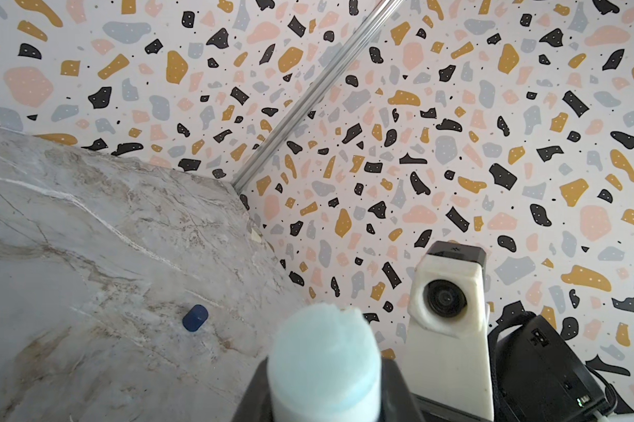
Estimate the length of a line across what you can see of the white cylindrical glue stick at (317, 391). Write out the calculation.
True span ≈ 2.1 cm
Edge pixels: (271, 393), (380, 390)
Span in the image = √((380 − 271)² + (393 − 390)²) = 109 px
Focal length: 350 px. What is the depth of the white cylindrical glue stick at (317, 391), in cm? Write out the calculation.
Distance = focal length × true span / span in the image = 350 × 2.1 / 109 = 6.7 cm
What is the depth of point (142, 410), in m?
0.364
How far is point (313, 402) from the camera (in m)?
0.064
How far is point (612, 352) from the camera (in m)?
0.618
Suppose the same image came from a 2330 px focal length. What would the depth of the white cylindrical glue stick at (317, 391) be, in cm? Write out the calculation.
Distance = focal length × true span / span in the image = 2330 × 2.1 / 109 = 44.9 cm
